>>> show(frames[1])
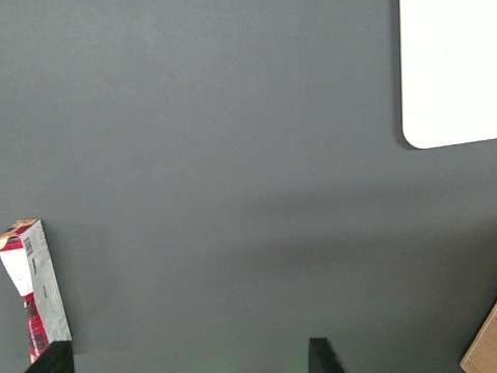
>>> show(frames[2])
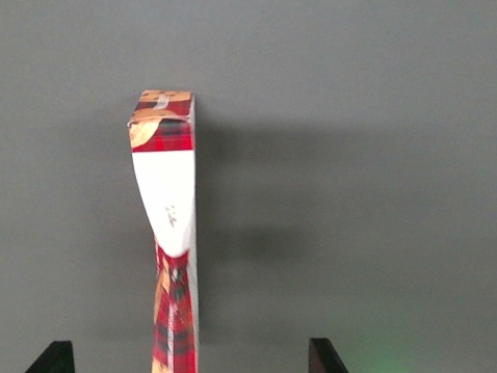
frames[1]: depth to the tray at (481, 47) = 61.6cm
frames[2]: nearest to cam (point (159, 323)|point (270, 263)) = point (159, 323)
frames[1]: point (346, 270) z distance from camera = 69.6cm
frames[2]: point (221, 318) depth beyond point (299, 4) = 11.7cm
